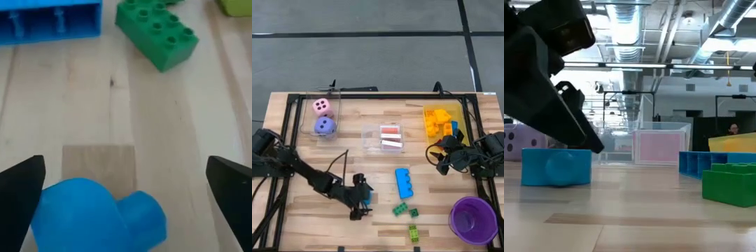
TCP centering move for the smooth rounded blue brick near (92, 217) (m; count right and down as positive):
-0.017, 0.013
